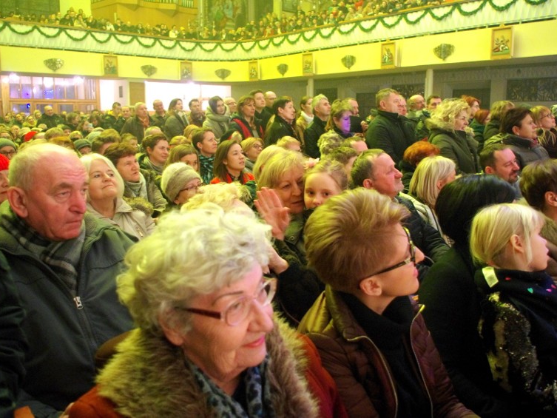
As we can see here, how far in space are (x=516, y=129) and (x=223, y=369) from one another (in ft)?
16.0

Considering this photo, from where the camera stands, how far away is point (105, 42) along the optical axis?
18.8m

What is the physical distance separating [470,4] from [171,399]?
46.7 feet

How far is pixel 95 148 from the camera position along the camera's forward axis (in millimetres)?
6163

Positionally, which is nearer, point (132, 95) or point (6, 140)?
point (6, 140)

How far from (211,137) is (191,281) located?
5094 millimetres

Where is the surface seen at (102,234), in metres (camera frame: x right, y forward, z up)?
(-0.79, 2.34, -0.11)

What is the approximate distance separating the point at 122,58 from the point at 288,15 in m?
8.98

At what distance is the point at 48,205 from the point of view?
2202 millimetres

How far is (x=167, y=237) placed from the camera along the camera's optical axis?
1.43 metres

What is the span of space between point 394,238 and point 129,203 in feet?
7.58

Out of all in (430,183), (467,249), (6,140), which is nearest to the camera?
(467,249)

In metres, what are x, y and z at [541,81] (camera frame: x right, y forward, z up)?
(7.02, 13.89, 3.41)

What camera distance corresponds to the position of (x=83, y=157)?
352 centimetres

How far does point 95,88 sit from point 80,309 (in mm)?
20991

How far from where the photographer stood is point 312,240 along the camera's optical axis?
2.04 m

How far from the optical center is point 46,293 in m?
2.06

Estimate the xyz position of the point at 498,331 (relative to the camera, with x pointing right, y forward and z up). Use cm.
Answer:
(86, 205, -48)

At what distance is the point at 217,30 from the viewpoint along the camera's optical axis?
79.0 ft

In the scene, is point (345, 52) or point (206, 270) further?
point (345, 52)

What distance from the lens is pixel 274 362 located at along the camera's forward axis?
60.7 inches

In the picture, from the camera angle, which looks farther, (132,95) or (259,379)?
(132,95)

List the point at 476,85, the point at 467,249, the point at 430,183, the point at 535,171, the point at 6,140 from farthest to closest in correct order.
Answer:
the point at 476,85 > the point at 6,140 > the point at 430,183 > the point at 535,171 > the point at 467,249
